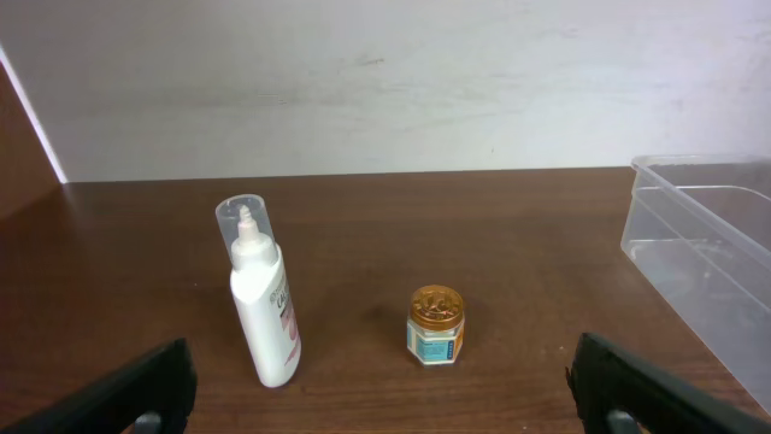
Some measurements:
Query: From the camera's view, a person staring at the jar hears 'look at the bottle at [258, 276]'. Which way do they turn, right or left?
1. right 2. left
Result: 2. left
Query: In the camera's view, which way would the bottle at [258, 276] need to slide to line up with the jar: left or right?
1. right 2. left
Result: 1. right
Query: If the goal is to get the container at [696, 233] nearer the photo's vertical midline, should I tap its left or right side?
1. left 2. right
Result: 2. right
